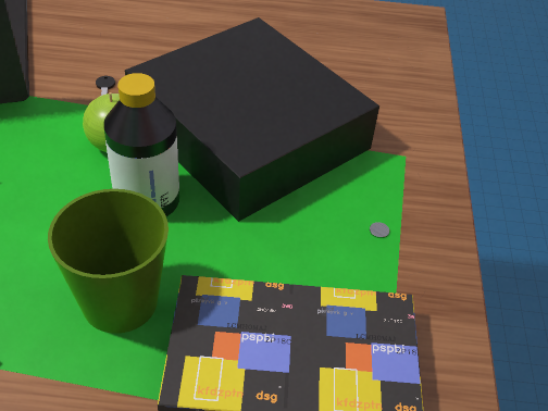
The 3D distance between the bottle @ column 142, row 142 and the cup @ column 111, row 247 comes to 9.2 cm.
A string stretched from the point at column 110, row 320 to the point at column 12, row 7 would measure 50.2 cm.
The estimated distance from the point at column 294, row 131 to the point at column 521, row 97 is 168.3 cm.
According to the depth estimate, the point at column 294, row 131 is 68.7 cm from the camera.
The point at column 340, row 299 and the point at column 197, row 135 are 20.7 cm apart.
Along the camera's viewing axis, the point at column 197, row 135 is 67.4 cm out.
